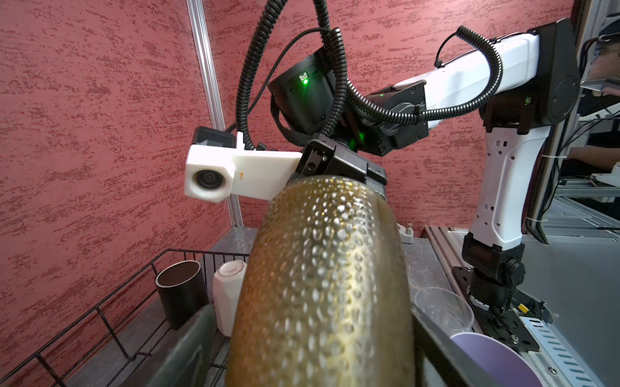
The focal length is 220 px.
### Need depth of point (114, 59) from the camera. Use a full sentence.
Seen from the camera, point (114, 59) lies at a depth of 472 millimeters.

### i need the depth for point (417, 251)
Use a full sentence.
The estimated depth of point (417, 251) from the camera is 643 millimeters.

### How much distance separates the camera from point (563, 213)? Use a full sentence.
In this image, the depth of point (563, 213) is roughly 763 millimeters.

### What's the depth to point (164, 240)? Use a full sentence.
The distance between the lens and point (164, 240) is 600 millimeters.

